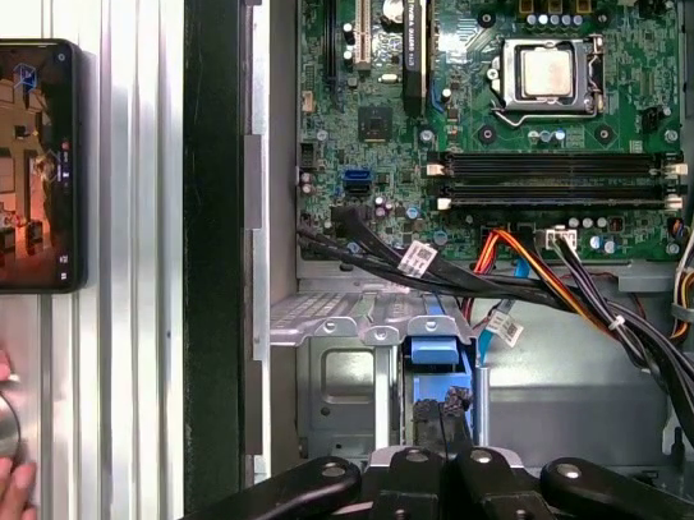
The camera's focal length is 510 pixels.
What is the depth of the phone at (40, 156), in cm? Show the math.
Physical span: about 16.4 cm
Opposite edges: (40, 40), (40, 291)
Span in the image = 291 - 40 = 251 px
Distance from the camera = focal length * physical span / span in the image = 510 * 16.4 / 251 = 33.3 cm
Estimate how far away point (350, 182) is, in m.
0.313
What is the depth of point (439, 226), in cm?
31.9
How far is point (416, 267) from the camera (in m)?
0.253
